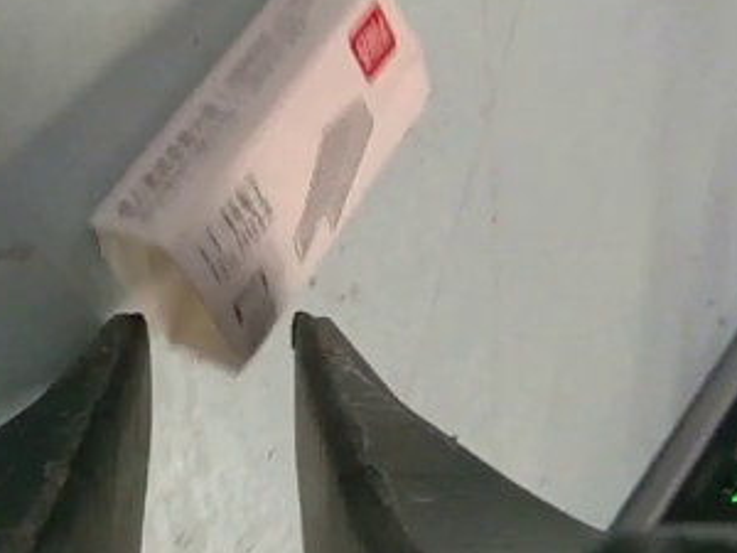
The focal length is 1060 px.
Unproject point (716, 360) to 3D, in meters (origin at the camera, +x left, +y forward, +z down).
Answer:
(-0.145, 0.473, 0.034)

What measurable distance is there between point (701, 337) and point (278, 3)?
330mm

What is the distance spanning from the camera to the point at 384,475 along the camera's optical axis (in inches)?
3.52

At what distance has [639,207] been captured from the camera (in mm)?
332

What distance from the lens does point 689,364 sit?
0.44m

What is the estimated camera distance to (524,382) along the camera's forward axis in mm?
292

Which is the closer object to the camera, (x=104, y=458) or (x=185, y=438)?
(x=104, y=458)

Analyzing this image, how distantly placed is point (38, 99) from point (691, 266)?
0.32 metres

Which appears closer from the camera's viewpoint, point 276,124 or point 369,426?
point 369,426

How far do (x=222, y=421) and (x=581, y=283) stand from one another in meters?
0.15

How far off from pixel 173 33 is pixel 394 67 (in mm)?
35

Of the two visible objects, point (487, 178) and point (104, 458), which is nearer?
point (104, 458)

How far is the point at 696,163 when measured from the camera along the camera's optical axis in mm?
368

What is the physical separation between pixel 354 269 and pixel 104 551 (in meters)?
0.11

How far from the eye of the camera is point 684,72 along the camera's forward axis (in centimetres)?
33.1

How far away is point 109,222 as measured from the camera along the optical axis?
136mm

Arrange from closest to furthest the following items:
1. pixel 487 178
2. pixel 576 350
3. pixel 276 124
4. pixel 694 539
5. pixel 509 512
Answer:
pixel 694 539 < pixel 509 512 < pixel 276 124 < pixel 487 178 < pixel 576 350

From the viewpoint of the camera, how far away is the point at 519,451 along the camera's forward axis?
1.000ft

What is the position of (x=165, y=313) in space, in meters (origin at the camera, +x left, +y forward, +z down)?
(0.028, 0.142, 0.005)

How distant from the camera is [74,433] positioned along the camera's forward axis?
9.6 cm

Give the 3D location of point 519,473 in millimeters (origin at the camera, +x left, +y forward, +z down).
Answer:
(-41, 309, 55)

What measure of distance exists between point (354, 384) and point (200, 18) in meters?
0.06

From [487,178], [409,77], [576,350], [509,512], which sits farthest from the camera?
[576,350]
